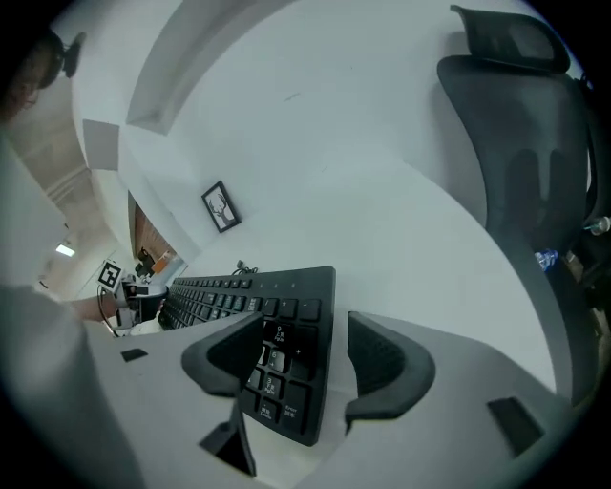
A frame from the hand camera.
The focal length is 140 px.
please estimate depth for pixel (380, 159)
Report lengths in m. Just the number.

0.344

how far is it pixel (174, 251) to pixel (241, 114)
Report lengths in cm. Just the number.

151.7

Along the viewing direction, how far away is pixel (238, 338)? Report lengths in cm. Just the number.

7.3

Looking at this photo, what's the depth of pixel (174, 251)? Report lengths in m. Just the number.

1.193

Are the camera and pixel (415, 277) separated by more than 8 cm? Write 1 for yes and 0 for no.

1

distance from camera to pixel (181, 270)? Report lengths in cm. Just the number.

80.2

